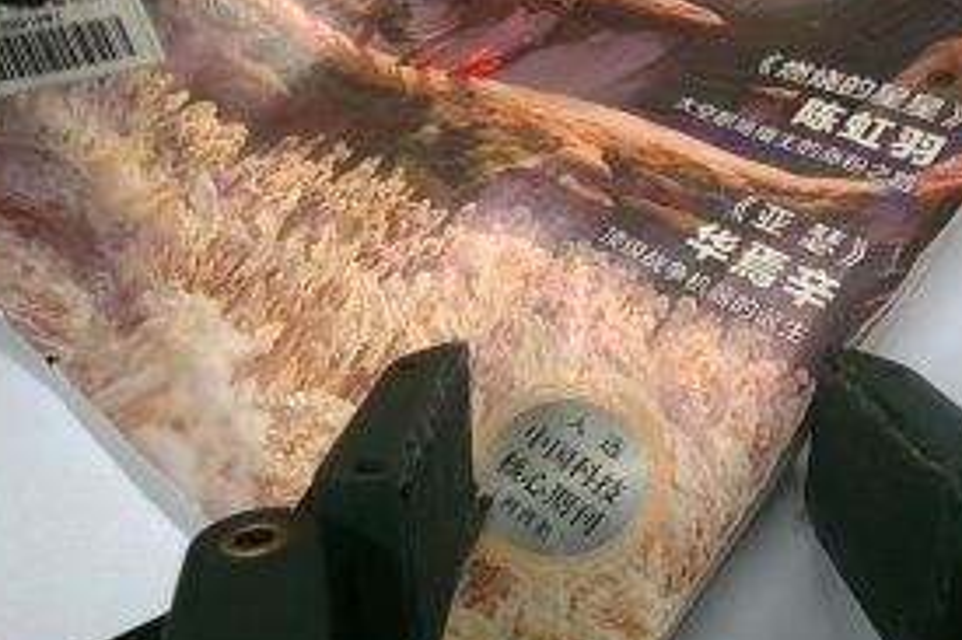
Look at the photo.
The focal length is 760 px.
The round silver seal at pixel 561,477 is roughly 2.0 cm across.
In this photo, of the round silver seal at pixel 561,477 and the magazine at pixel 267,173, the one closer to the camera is the round silver seal.
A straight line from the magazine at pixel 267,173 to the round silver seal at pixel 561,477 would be 8.6 cm long.
